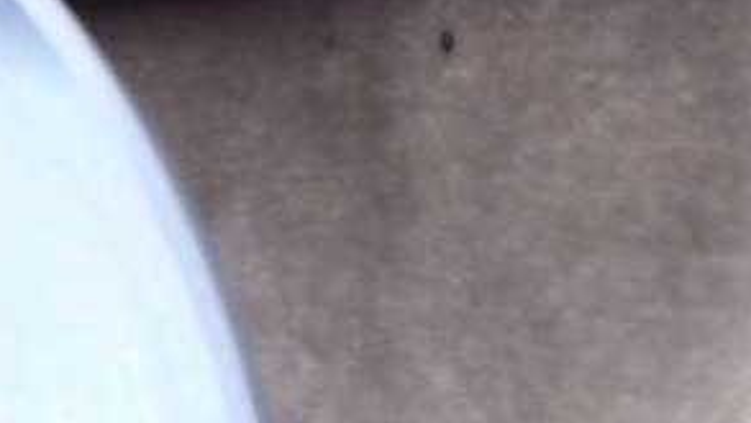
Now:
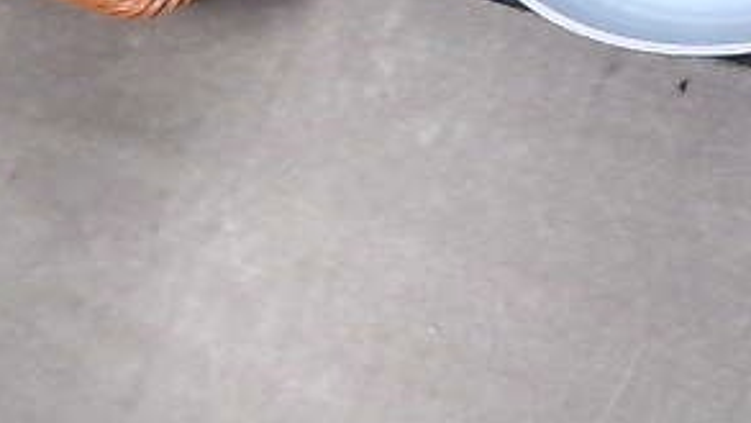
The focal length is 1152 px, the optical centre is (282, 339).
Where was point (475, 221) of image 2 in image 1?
hidden
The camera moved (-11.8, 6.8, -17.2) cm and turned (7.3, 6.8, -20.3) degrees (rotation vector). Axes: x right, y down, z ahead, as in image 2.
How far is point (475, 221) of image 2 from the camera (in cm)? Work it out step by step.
Same point in image 1: hidden, so can't triangulate
Depth by eye: about 40.6 cm
